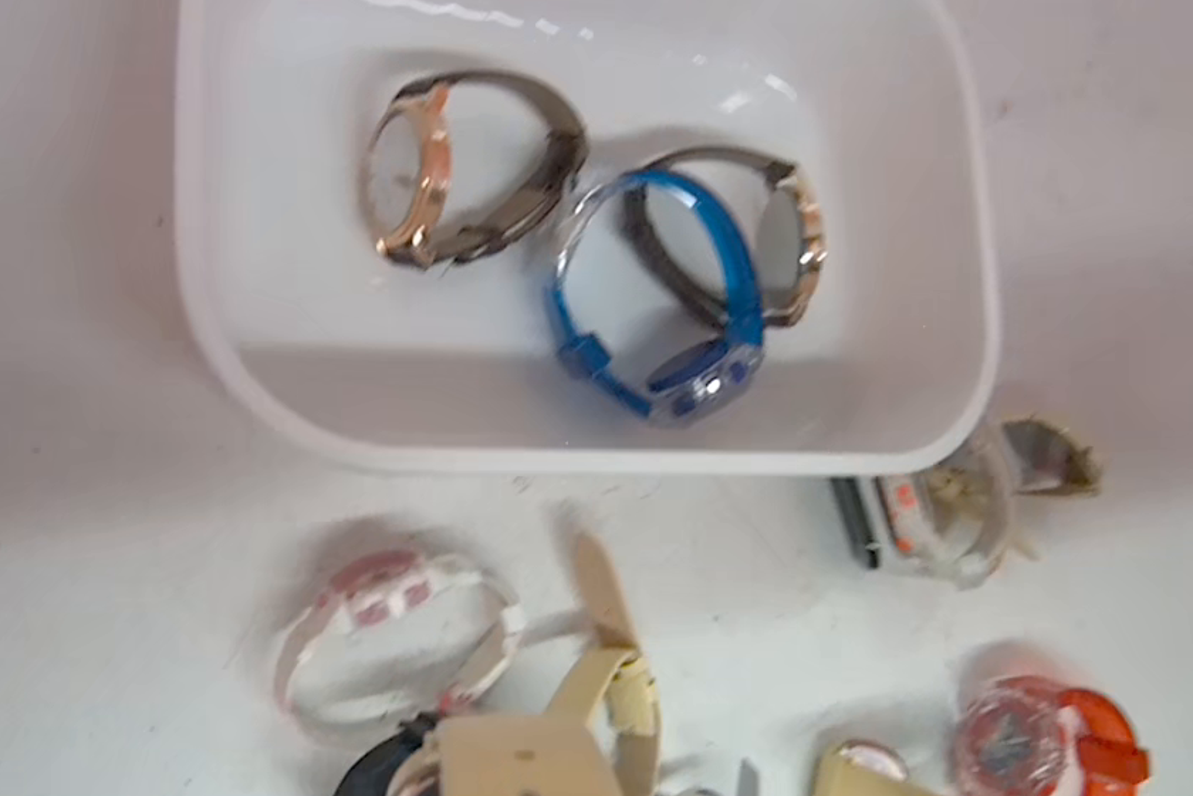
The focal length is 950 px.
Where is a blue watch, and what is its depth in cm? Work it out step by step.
Pixel: (699, 380)
Endpoints: (627, 172), (681, 422)
Apparent size = √((681 − 627)² + (422 − 172)²) = 256 px
True size ≈ 7.9 cm
Distance from the camera = focal length × true size ÷ apparent size = 950 × 7.9 ÷ 256 = 29.3 cm
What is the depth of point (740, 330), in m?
0.30
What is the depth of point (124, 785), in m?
0.25
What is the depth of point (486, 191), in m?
0.31
